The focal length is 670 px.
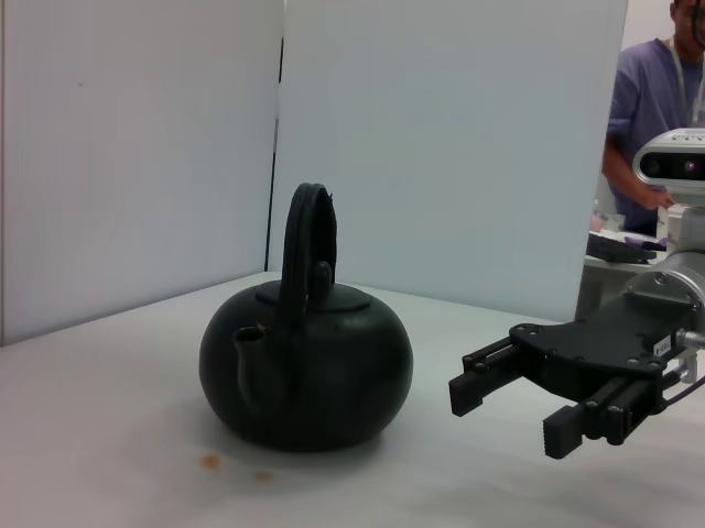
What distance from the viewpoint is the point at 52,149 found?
0.56 meters

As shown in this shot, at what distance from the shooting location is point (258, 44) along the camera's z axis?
0.81 meters

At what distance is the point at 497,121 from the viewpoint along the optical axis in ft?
2.55

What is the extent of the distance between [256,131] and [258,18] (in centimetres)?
13.1

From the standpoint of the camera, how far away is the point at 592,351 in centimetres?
34.1

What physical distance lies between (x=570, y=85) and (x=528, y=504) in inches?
20.52

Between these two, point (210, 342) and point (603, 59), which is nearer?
point (210, 342)

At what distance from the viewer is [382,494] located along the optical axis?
14.35 inches

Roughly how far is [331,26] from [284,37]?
0.210ft

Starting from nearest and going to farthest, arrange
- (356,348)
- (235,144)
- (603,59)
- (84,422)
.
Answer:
(356,348)
(84,422)
(603,59)
(235,144)

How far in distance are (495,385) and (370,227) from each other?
511 mm

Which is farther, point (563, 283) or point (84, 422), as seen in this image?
point (563, 283)

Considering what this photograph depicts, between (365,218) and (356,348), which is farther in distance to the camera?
(365,218)

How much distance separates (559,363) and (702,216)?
0.440ft

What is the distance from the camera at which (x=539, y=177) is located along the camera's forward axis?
2.539ft

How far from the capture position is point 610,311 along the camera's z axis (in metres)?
0.38

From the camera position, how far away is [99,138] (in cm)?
60.2

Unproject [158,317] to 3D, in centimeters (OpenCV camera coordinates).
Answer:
(-18.3, 5.0, 65.8)

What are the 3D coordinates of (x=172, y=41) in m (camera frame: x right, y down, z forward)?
(-0.170, -0.222, 0.666)

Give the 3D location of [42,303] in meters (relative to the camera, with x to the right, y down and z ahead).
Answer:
(-0.258, 0.031, 0.578)

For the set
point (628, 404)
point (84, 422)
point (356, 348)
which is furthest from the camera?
point (84, 422)

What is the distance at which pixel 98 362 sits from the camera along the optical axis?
524 millimetres

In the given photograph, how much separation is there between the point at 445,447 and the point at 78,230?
0.38 meters
